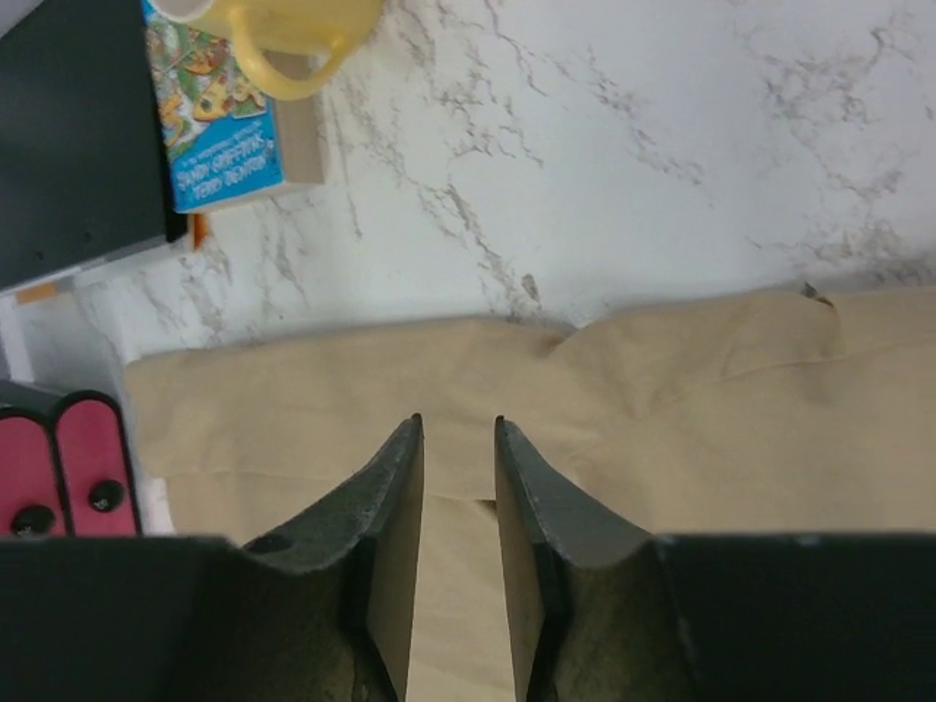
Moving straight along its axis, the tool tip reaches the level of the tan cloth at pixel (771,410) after 2.1in.
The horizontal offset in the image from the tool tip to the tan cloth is 5.1in right.
